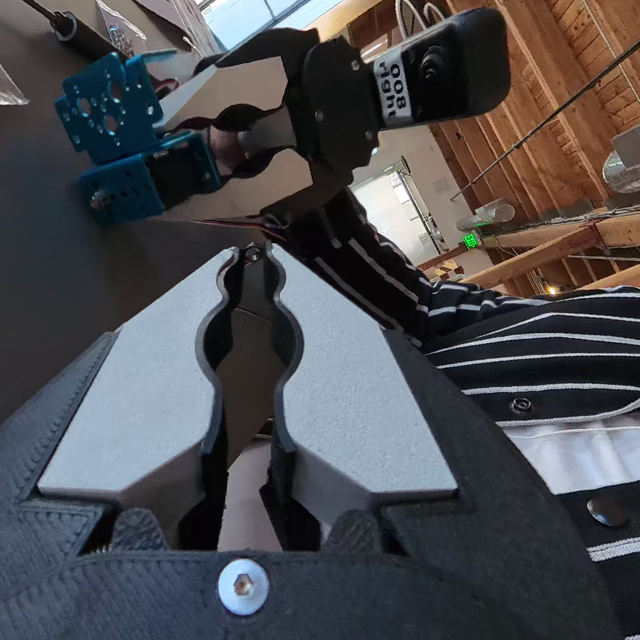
How far is the screwdriver at (72, 27) from where the picture was taken (cm)? Format: JSON
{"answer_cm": 21.2}
Estimate the distance between the camera and the point at (456, 392). [cm] Format: JSON
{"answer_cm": 8.7}
Checking: how far is the point at (342, 511) from the screwdriver at (72, 27) (cm)? Format: JSON
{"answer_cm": 28.1}
The small screw at (252, 252) is how far from the camera (cm)? Format: JSON
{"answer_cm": 14.5}
Checking: how far is the point at (163, 382) from the small screw at (252, 252) (cm)? Format: JSON
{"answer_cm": 7.4}
Checking: how far is the point at (457, 412) from my camera right now (cm)? Format: JSON
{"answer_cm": 8.2}
Of the point at (417, 114) and the point at (342, 511), which sits deeper in the scene? Format: JSON
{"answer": "point at (417, 114)"}
